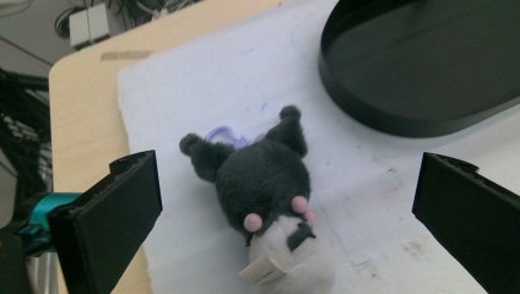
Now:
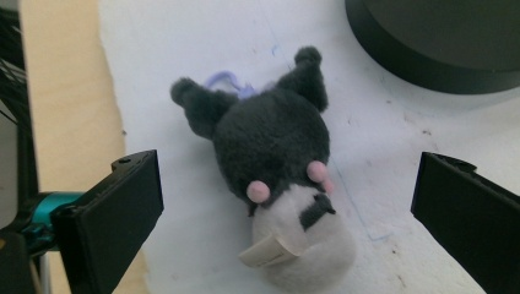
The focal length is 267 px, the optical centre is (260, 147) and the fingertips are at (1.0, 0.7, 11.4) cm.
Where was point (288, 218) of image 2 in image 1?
[278, 242]
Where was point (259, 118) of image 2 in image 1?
[251, 163]
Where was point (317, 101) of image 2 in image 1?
[298, 148]
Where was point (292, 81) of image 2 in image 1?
[277, 133]
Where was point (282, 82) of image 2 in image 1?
[270, 134]
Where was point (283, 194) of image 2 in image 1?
[273, 223]
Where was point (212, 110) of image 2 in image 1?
[214, 159]
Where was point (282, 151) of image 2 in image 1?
[271, 188]
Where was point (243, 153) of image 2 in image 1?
[240, 192]
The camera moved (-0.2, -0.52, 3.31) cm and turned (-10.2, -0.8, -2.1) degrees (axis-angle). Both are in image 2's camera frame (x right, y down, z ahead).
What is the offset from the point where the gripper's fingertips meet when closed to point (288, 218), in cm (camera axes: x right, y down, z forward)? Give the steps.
In image 1: (278, 242)
Lens distortion: small
With the camera's turn undone = (278, 242) rotated by (10.2, 0.8, 2.1) degrees = (278, 192)
Disparity in y = 192 - 218 = -26 px
Pixels from centre = 192 - 147 = 45 px
Depth = (focal length * move down - pixels from centre * move ahead) / disparity = (267 * (-0.52) - 45 * 3.31) / (-26) = (-138.84 - 148.95) / (-26) = -287.79 / (-26) = 11.1 cm
Right of the camera = (x - centre x) * depth / focal length = (288 - 260) * 11.1 / 267 = 1.2 cm
Down from the camera = (y - centre y) * depth / focal length = (218 - 147) * 11.1 / 267 = 3.0 cm
Offset = (right, down, depth) - fingertips = (1.2, 3.0, 11.1) - (1.0, 0.7, 11.4) = (0.2, 2.3, -0.3) cm
Would the fingertips close on that exact spot? no
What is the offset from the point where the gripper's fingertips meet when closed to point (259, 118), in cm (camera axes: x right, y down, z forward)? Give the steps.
In image 1: (251, 163)
Lens distortion: small
With the camera's turn undone = (251, 163) rotated by (10.2, 0.8, 2.1) degrees = (255, 115)
Disparity in x = 255 - 259 = -4 px, too small to triangulate
Depth by eye ≈ 12.9 cm
Right of the camera = (x - centre x) * depth / focal length = (259 - 260) * 12.9 / 267 = 0.0 cm
Down from the camera = (y - centre y) * depth / focal length = (118 - 147) * 12.9 / 267 = -1.4 cm
Offset = (right, down, depth) - fingertips = (0.0, -1.4, 12.9) - (1.0, 0.7, 11.4) = (-1.0, -2.1, 1.5) cm
Would the fingertips close on that exact spot? no
